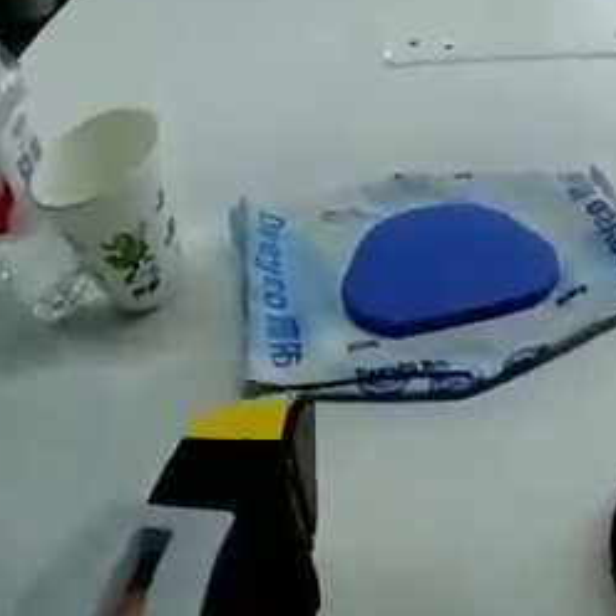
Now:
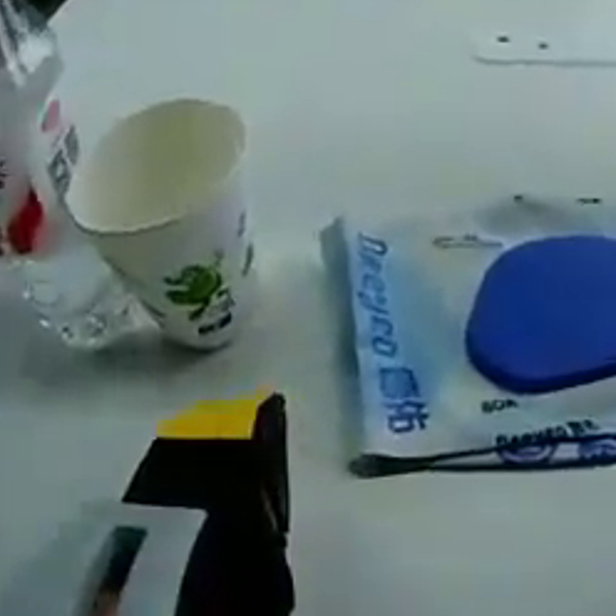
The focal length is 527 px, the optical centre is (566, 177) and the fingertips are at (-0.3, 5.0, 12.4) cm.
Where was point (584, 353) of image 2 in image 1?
[443, 303]
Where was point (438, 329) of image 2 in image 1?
[320, 285]
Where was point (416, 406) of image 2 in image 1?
[295, 346]
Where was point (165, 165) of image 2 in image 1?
[101, 158]
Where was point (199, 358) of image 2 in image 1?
[137, 319]
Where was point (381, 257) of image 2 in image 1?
[278, 229]
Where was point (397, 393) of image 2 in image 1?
[280, 336]
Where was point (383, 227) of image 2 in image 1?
[285, 206]
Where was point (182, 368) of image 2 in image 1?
[124, 327]
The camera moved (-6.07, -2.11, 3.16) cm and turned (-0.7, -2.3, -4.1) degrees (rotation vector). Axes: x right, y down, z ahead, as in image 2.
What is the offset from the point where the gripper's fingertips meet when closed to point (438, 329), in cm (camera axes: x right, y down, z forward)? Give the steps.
In image 1: (320, 285)
Lens distortion: too large to triangulate
Estimated depth ≈ 20.5 cm
Right of the camera ≈ -5.2 cm
Down from the camera ≈ 6.2 cm
Offset = (right, down, depth) - fingertips = (-5.2, 6.2, 20.5) - (-0.3, 5.0, 12.4) = (-4.9, 1.2, 8.1) cm
Would closing now pinch that exact spot? no
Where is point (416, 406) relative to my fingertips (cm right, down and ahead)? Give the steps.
In image 1: (295, 346)
Lens distortion: too large to triangulate
Estimated depth ≈ 17.6 cm
Right of the camera ≈ -5.6 cm
Down from the camera ≈ 8.4 cm
Offset = (right, down, depth) - fingertips = (-5.6, 8.4, 17.6) - (-0.3, 5.0, 12.4) = (-5.3, 3.4, 5.2) cm
Would closing now pinch that exact spot? no
